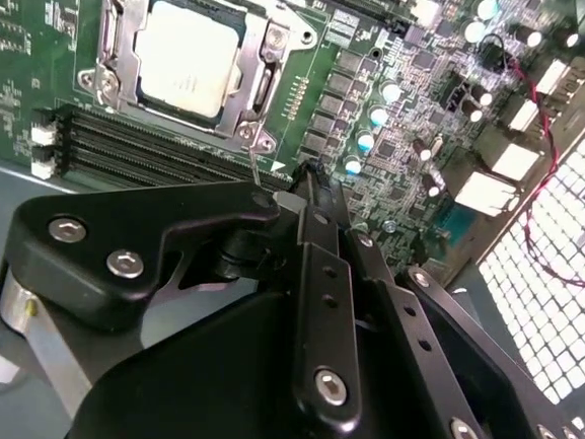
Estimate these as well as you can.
Prompt: What's the z-distance of the motherboard at column 5, row 47 from the camera (cm)? Tell me briefly.
Response: 18.9 cm from the camera.

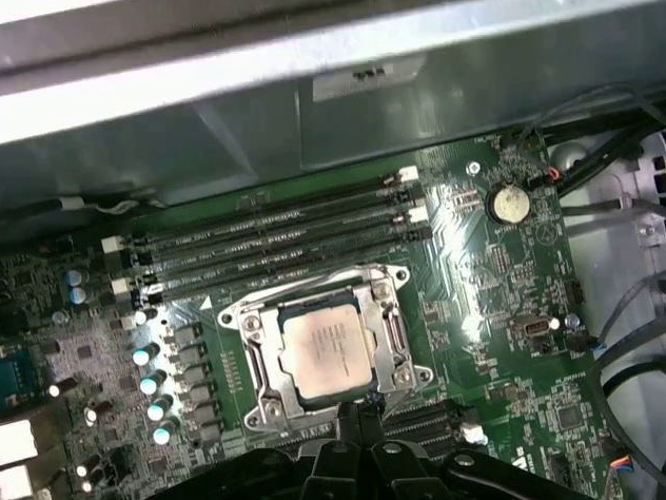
Prompt: What's the z-distance of the green motherboard at column 493, row 283 from the camera (cm)? Tell me briefly.
Response: 22.9 cm from the camera.

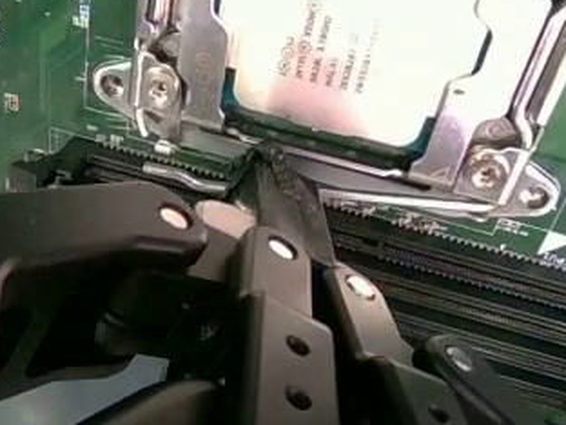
Prompt: What's the z-distance of the cpu at column 361, row 6 from the camera (cm)? Tell me briefly.
Response: 13.5 cm from the camera.

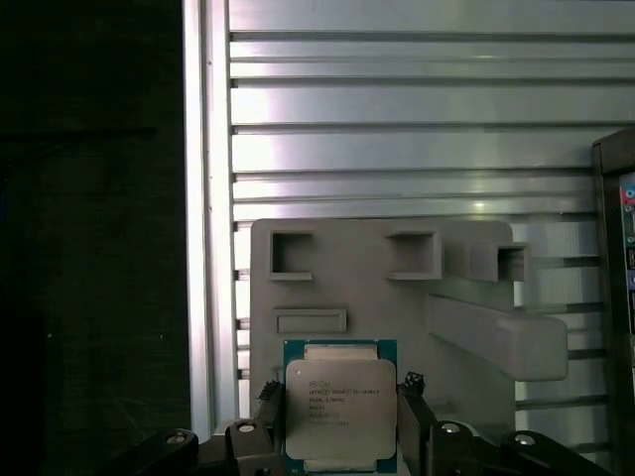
Prompt: What's the z-distance of the grey fixture block at column 397, row 298 from the camera (cm)? Tell me briefly.
Response: 32.0 cm from the camera.

